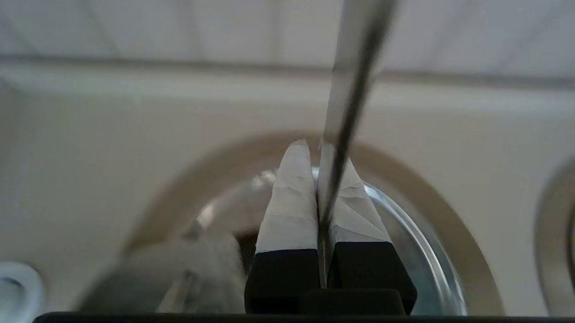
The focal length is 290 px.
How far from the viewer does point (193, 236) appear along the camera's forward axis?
26.3 centimetres

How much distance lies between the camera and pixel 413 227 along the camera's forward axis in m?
0.284

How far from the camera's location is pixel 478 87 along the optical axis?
0.322 metres

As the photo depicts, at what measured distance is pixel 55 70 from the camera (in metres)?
0.296

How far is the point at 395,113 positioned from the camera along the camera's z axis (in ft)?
1.089

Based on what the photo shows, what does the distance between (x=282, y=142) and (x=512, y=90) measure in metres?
0.264

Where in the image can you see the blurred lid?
[179, 273]

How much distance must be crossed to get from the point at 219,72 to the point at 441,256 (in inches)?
11.24

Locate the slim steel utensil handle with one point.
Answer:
[341,112]

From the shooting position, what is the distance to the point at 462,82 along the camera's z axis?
0.322 meters

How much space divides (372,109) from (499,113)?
0.151 m

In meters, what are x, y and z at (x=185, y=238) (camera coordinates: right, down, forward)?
(-0.091, 0.065, 0.259)

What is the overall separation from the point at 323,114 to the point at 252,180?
10.9 centimetres

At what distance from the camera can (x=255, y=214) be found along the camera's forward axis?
281mm

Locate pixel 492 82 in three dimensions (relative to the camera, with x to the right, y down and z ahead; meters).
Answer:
(0.228, -0.094, 0.324)

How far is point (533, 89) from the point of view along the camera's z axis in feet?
1.064
